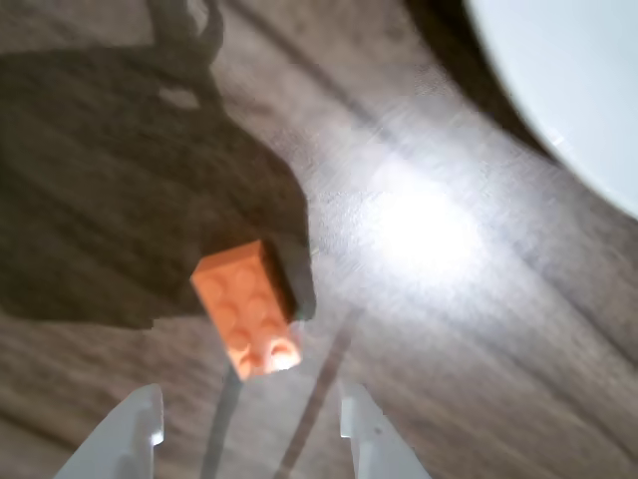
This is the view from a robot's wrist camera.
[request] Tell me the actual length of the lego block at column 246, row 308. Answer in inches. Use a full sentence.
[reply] The longest side of the lego block at column 246, row 308 is approximately 1.4 in.
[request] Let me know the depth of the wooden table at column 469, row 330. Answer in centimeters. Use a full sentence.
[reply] From the viewpoint of this photo, the wooden table at column 469, row 330 is 10.9 cm away.
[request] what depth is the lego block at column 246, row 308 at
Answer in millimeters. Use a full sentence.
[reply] The depth of the lego block at column 246, row 308 is 86 mm.
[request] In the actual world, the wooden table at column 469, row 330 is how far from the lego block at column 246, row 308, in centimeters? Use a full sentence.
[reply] The actual distance between the wooden table at column 469, row 330 and the lego block at column 246, row 308 is close to 7.2 cm.
